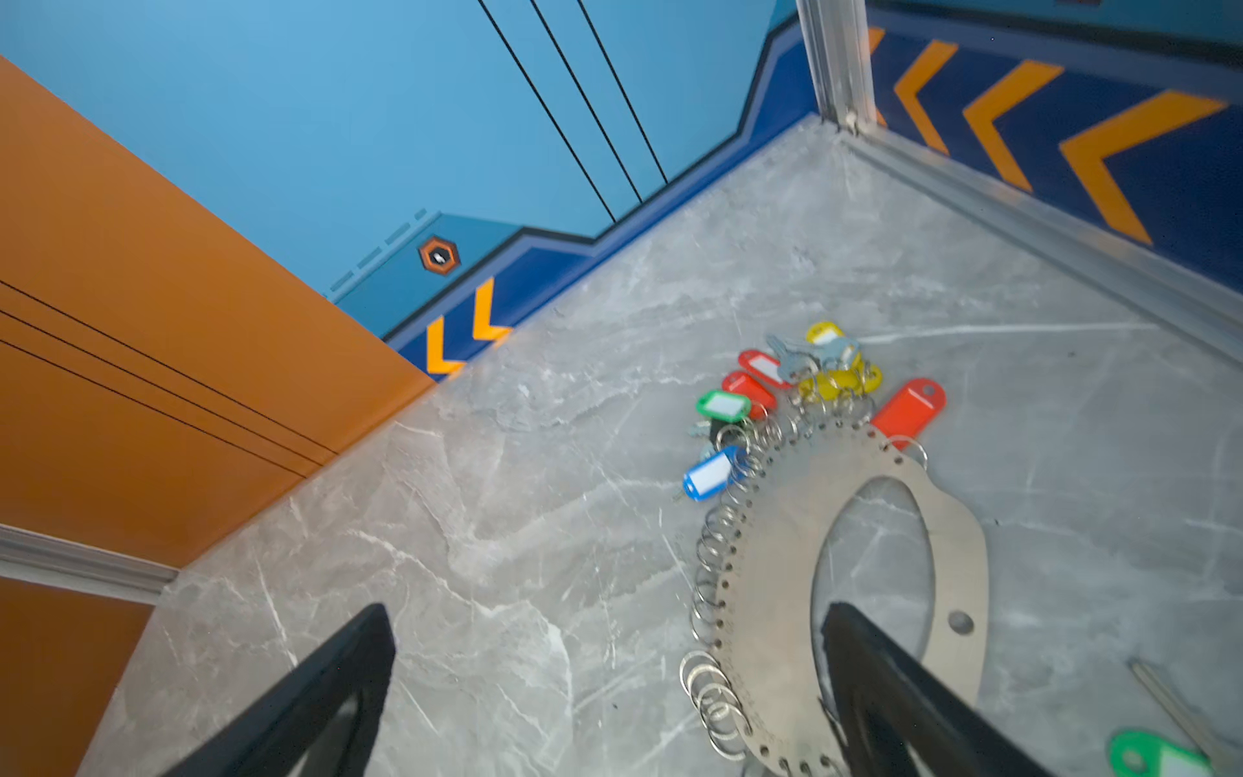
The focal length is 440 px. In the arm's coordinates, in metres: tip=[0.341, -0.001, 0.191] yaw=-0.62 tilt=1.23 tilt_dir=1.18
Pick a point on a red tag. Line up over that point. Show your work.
Red tag: at (740, 384)
Spot straight below the gripper: (794, 699)
Offset right in the image ≈ 0.011 m (measured parallel to the ground, though from here the point appears left of the landing spot)
Offset up in the image ≈ 0.180 m
Image right, in the arm's axes = (cos(yaw), sin(yaw)) = (cos(-0.62), sin(-0.62)) = (0.814, -0.581)
Image up, in the arm's axes = (-sin(yaw), cos(yaw)) = (0.581, 0.814)
Move = offset right × image right + offset up × image up = 0.011 × (0.814, -0.581) + 0.180 × (0.581, 0.814) = (0.114, 0.140) m
Target = tip + move = (0.341, -0.001) + (0.114, 0.140) = (0.455, 0.139) m
Distance to move = √(0.114² + 0.140²) = 0.181 m
Lined up before the move (within 0.02 m)? 0.181 ≥ 0.02, so no
